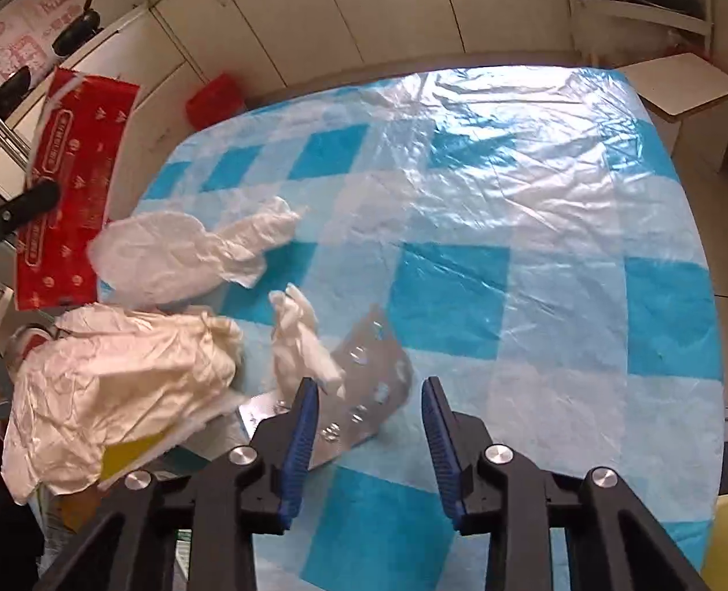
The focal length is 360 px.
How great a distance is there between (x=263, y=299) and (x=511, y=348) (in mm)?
138

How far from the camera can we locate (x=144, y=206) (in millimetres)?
346

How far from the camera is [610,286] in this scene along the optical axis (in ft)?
0.425

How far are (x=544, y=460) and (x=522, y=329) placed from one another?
0.181 feet

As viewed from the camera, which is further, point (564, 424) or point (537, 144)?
point (537, 144)

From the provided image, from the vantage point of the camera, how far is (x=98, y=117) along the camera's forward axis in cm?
15.8

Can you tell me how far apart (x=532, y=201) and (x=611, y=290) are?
63 millimetres

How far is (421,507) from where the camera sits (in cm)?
11.8

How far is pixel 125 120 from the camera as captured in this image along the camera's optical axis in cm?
17.4

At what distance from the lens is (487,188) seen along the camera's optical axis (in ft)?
0.598

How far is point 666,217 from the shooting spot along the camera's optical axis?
0.425 feet

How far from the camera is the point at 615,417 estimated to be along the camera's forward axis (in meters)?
0.104

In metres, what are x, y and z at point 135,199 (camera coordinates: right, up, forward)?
(-0.883, 0.376, 1.137)

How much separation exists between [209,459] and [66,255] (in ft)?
0.509

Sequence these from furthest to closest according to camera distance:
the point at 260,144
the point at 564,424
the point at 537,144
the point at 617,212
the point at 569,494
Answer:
the point at 260,144
the point at 537,144
the point at 617,212
the point at 564,424
the point at 569,494

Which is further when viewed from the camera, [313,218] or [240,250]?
[313,218]

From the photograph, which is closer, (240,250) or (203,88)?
(240,250)

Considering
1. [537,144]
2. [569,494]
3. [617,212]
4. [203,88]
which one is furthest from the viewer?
[203,88]

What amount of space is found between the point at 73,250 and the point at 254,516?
20.8 centimetres

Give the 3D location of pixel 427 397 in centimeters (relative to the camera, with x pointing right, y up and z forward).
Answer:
(2.0, -3.2, 10.7)

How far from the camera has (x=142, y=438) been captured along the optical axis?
12.9 centimetres

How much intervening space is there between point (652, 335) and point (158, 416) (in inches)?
8.57

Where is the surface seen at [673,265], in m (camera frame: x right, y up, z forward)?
(0.144, 0.015, 0.119)
